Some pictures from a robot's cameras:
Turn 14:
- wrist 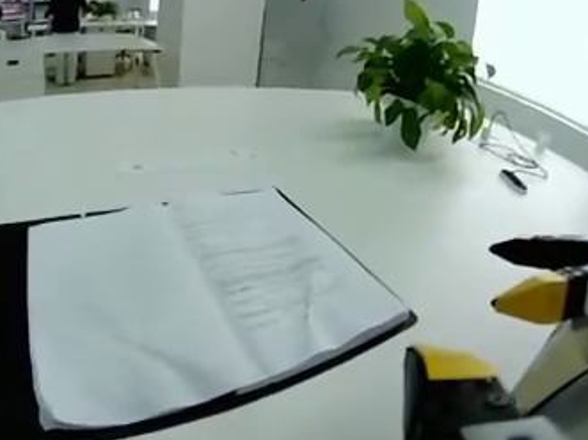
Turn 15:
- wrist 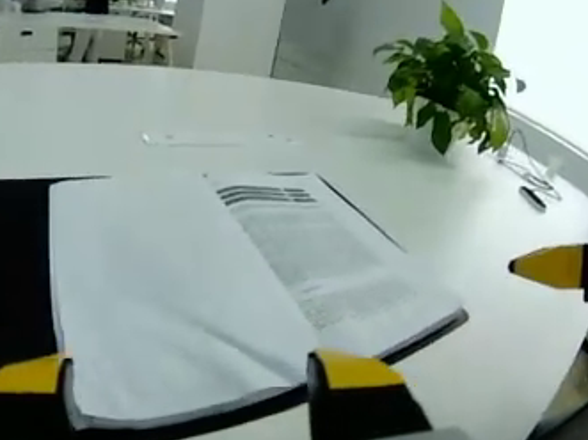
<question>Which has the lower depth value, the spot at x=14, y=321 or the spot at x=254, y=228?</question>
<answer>The spot at x=14, y=321.</answer>
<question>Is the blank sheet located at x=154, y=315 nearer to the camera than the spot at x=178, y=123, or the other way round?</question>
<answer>The blank sheet located at x=154, y=315.</answer>
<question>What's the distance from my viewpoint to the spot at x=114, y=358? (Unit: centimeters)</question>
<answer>21.2 centimeters.</answer>
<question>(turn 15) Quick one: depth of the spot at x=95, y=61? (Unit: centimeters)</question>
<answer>394.2 centimeters.</answer>
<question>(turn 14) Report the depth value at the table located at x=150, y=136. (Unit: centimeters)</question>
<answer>72.0 centimeters.</answer>
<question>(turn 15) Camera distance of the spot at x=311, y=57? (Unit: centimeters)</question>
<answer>342.4 centimeters.</answer>
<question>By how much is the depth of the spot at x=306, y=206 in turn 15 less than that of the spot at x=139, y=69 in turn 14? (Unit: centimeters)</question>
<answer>378.9 centimeters.</answer>
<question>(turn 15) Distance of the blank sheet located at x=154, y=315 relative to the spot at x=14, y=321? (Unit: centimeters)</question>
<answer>10.3 centimeters.</answer>
